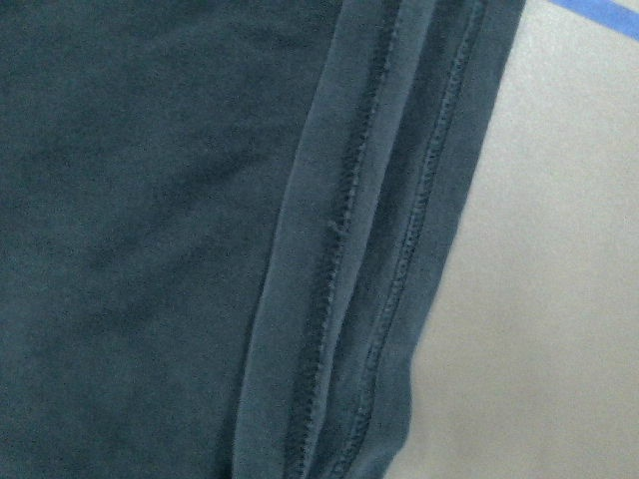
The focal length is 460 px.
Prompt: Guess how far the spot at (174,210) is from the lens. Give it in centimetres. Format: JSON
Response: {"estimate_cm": 15.0}

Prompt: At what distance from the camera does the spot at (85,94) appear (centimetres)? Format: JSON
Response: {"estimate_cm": 14.8}

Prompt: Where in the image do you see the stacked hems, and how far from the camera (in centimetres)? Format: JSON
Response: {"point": [380, 250], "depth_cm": 15.5}

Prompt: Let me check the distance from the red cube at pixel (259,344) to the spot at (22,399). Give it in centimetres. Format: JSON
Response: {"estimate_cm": null}

